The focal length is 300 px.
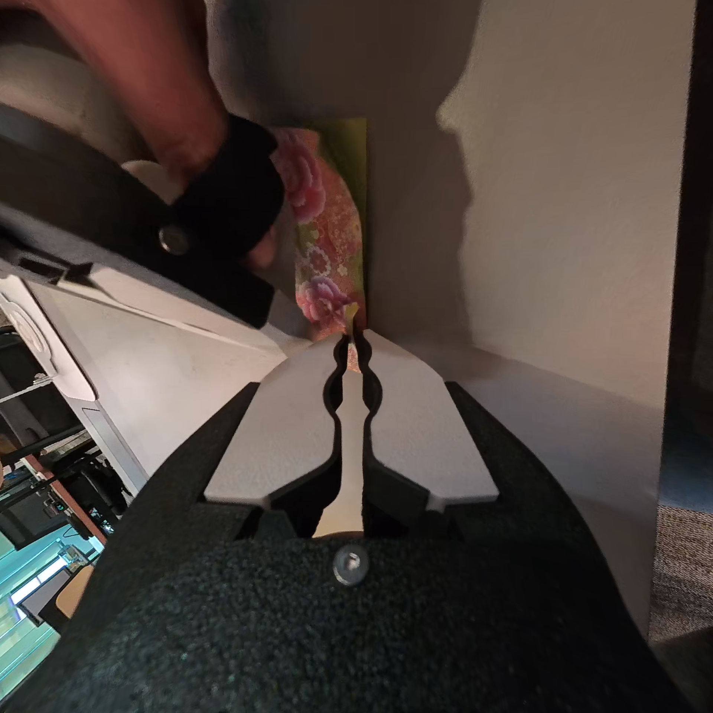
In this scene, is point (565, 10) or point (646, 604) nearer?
point (565, 10)

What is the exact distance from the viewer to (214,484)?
6.5 centimetres

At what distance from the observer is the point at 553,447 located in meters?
0.123

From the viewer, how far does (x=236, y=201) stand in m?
0.078

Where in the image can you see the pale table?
[540,231]

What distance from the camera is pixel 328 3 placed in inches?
3.75

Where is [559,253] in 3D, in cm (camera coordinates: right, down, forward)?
(6.4, -3.2, 9.4)

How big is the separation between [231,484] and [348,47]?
13.5cm

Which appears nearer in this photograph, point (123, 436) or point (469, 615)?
point (469, 615)

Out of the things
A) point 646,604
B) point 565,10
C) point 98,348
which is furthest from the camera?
point 98,348

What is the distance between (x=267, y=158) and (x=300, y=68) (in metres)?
0.052

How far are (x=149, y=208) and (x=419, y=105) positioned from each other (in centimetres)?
8.7

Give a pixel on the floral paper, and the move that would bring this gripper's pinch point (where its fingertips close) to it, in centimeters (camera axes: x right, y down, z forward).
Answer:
(328, 239), offset (-1.1, -4.0, -1.5)

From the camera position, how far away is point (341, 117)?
0.108m

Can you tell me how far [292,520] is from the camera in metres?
0.069

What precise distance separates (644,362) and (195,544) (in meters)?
0.132

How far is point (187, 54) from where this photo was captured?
6.0 cm

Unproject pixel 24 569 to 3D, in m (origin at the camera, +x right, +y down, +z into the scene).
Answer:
(-4.270, 2.738, 3.845)

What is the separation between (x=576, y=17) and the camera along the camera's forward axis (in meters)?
0.072
